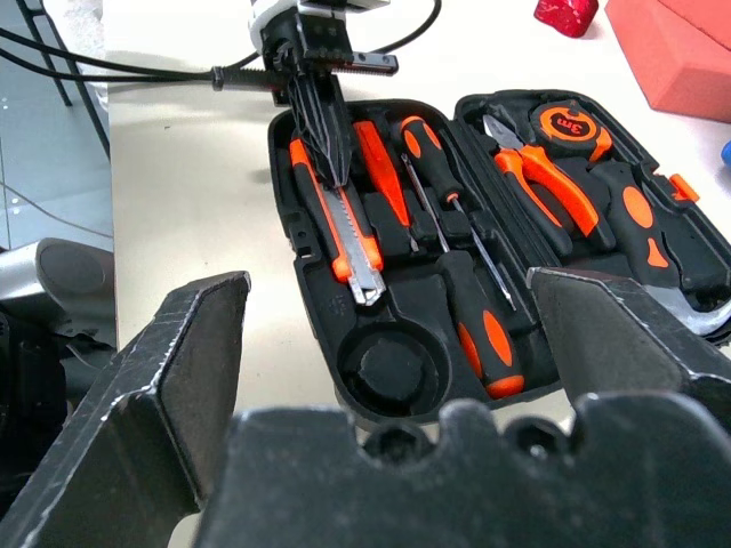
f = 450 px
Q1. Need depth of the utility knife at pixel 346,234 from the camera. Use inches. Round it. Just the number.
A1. 11

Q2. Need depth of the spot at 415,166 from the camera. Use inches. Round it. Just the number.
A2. 13

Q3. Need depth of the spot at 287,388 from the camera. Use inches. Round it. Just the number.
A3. 9

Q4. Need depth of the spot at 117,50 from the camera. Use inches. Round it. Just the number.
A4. 15

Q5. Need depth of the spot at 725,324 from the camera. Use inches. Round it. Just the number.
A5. 11

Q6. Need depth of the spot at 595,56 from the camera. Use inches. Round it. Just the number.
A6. 20

